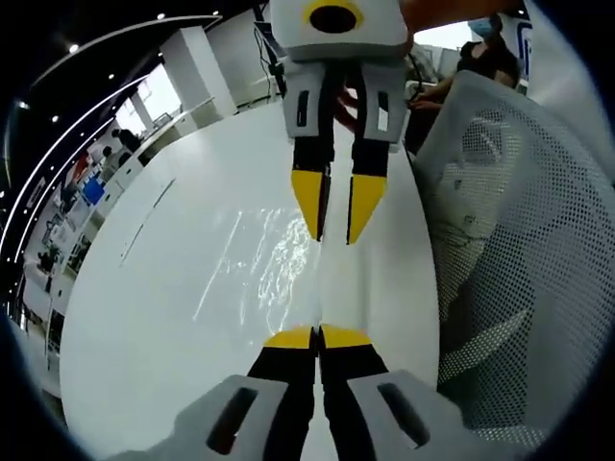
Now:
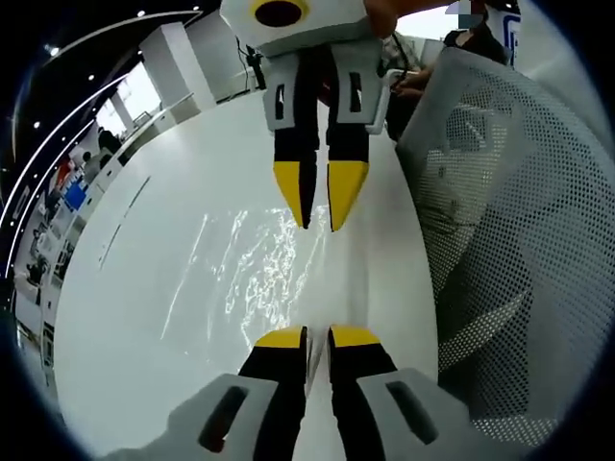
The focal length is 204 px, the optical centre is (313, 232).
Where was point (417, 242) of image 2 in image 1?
[426, 255]
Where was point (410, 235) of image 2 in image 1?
[420, 248]
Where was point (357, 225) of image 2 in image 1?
[371, 236]
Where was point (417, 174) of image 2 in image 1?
[430, 189]
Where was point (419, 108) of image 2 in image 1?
[434, 123]
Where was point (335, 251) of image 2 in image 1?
[349, 260]
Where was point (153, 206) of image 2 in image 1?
[174, 208]
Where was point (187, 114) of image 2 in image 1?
[209, 119]
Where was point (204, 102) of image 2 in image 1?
[224, 106]
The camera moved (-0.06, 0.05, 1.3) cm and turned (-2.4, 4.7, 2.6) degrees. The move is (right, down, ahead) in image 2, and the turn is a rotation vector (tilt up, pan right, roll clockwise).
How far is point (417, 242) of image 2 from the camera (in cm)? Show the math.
Same point in image 1: (426, 255)
Lens distortion: too large to triangulate
Depth by eye ≈ 17.1 cm
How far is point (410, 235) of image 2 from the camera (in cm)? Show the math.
Same point in image 1: (420, 248)
Lens distortion: too large to triangulate
Depth by eye ≈ 17.6 cm
